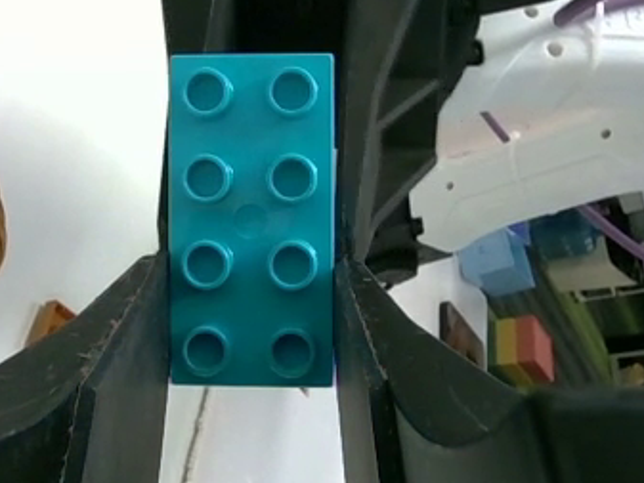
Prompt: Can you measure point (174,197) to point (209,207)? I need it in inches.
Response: 0.3 in

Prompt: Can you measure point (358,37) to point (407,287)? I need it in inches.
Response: 31.1 in

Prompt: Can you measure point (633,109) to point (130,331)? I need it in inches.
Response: 14.2 in

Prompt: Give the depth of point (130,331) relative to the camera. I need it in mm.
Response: 106 mm

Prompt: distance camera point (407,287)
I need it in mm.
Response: 954 mm

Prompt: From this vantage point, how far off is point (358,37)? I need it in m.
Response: 0.177 m

